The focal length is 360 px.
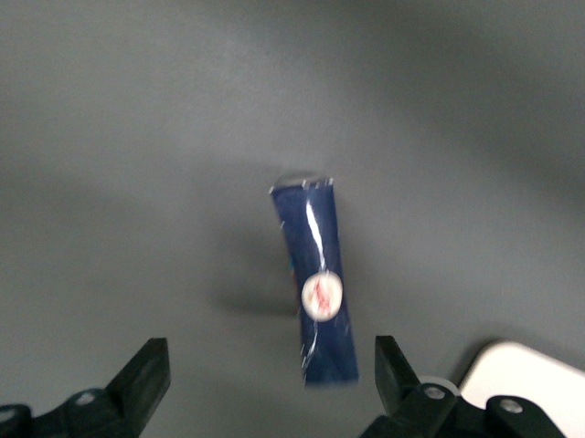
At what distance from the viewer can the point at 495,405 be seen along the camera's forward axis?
0.095 meters

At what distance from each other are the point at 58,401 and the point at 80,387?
2.3 cm

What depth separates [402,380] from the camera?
113 millimetres

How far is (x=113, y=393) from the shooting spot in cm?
11.0

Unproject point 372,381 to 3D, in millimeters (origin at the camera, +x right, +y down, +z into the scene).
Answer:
(67, 138, 307)

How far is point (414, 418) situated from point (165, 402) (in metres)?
0.291

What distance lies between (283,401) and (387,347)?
8.55 inches

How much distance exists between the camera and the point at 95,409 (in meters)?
0.096

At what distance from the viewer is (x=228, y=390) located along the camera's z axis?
31.5 cm

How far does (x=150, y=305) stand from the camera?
0.960 feet

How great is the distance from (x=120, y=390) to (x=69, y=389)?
0.255 metres

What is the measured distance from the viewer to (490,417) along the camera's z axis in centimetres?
9.5

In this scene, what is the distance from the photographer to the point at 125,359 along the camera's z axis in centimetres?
30.2

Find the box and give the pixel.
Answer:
[320, 293]

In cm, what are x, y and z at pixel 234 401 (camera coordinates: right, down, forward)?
(-5.5, 16.0, 31.8)
